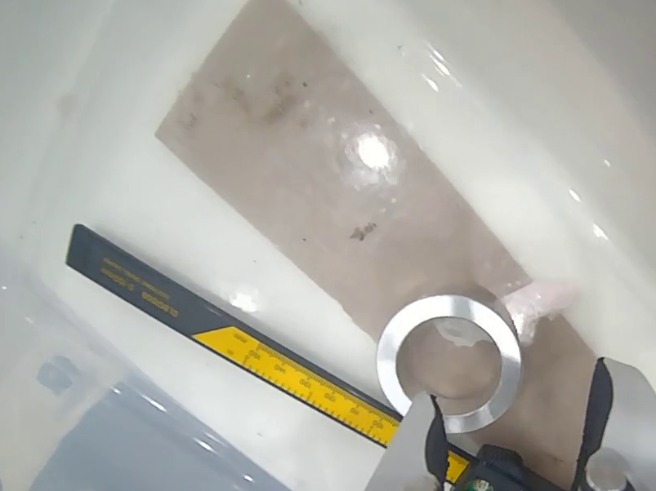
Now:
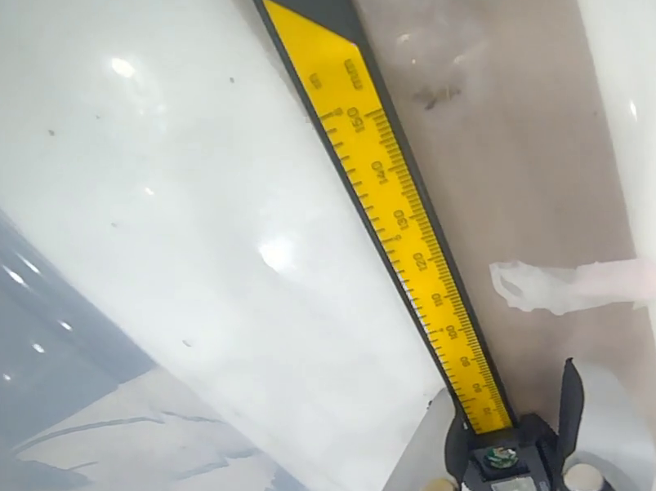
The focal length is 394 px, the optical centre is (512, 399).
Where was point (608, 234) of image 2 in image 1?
[504, 271]
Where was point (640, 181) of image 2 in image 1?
[509, 231]
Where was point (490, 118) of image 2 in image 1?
[398, 231]
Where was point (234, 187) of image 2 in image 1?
[268, 323]
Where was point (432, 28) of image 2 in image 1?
[348, 197]
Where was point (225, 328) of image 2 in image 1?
[280, 419]
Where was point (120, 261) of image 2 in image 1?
[212, 389]
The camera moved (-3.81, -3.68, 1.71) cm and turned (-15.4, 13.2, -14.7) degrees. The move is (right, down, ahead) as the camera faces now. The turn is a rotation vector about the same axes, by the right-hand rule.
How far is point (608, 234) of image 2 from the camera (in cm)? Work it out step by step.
Same point in image 1: (504, 271)
Lens distortion: small
Without the rotation = (504, 271) rotated by (15.4, -13.2, 14.7) degrees = (458, 125)
Shift in x = 458 - 608 = -150 px
Pixels from centre = 458 - 512 = -54 px
Depth = (focal length * move right - pixels from centre * move ahead) / shift = (394 * (-3.81) - (-54) * 1.71) / (-150) = (-1501.14 - (-92.34)) / (-150) = -1408.8 / (-150) = 9.4 cm
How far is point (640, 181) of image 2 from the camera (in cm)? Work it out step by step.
Same point in image 1: (509, 231)
Lens distortion: small
Without the rotation = (509, 231) rotated by (15.4, -13.2, 14.7) degrees = (476, 75)
Shift in x = 476 - 640 = -164 px
Pixels from centre = 476 - 512 = -36 px
Depth = (focal length * move right - pixels from centre * move ahead) / shift = (394 * (-3.81) - (-36) * 1.71) / (-164) = (-1501.14 - (-61.56)) / (-164) = -1439.58 / (-164) = 8.8 cm
